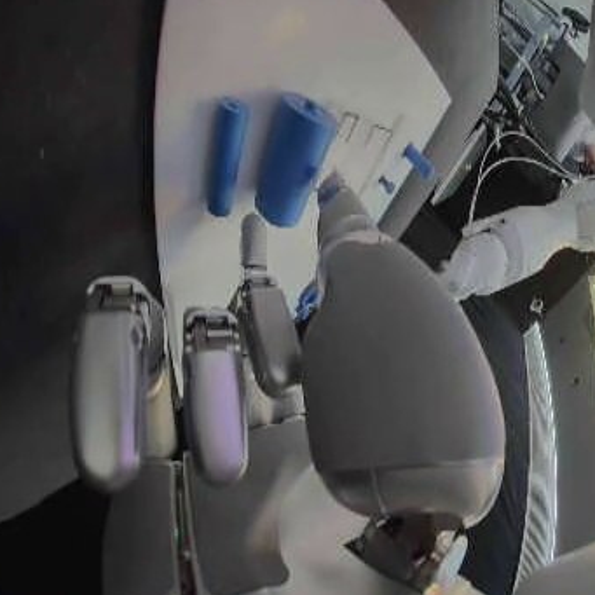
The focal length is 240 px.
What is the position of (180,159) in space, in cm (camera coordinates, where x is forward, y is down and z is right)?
(9.7, -5.2, -5.6)

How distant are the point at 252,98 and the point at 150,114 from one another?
49mm

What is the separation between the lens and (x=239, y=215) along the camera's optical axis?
0.506ft

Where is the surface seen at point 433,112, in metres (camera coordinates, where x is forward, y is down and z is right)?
(0.248, -0.199, 0.184)

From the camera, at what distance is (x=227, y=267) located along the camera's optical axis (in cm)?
18.5

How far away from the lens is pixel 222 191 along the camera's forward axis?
0.109 metres

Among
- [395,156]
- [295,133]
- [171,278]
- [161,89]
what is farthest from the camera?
[395,156]

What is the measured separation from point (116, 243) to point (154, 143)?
0.166ft

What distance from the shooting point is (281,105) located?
0.349 feet

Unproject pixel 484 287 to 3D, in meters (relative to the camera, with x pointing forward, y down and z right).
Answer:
(0.346, -0.011, 0.337)

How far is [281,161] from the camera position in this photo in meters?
0.117

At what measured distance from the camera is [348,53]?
4.43 inches

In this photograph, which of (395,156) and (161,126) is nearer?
(161,126)

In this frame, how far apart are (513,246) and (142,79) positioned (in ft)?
1.721

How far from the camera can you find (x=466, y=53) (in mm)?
193

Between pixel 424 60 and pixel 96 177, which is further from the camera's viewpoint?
pixel 424 60

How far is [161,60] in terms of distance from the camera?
6.2 cm

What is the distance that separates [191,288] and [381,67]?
0.650 ft

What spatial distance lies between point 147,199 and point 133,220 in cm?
1.2

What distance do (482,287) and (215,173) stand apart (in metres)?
0.447

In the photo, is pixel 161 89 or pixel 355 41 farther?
pixel 355 41

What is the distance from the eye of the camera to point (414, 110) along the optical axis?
0.212 m

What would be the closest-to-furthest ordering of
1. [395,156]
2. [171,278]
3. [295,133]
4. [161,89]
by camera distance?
[161,89], [295,133], [171,278], [395,156]
